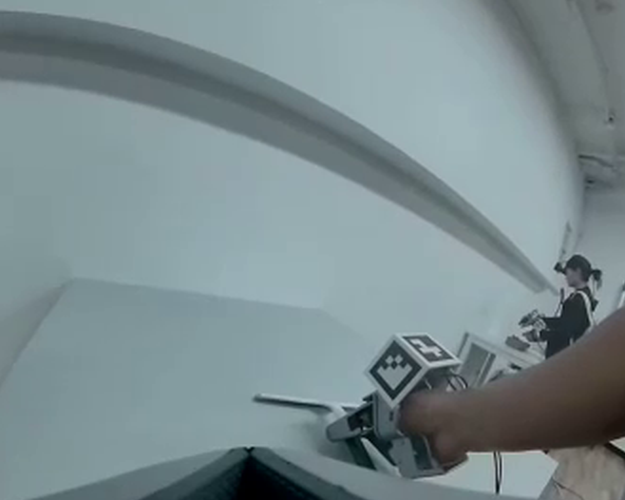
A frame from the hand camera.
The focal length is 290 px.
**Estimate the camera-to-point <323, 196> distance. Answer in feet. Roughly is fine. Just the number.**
4

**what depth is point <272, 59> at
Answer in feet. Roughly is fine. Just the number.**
3

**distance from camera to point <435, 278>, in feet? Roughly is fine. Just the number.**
6

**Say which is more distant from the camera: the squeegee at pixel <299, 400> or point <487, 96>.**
point <487, 96>

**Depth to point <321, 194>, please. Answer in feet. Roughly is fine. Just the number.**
4

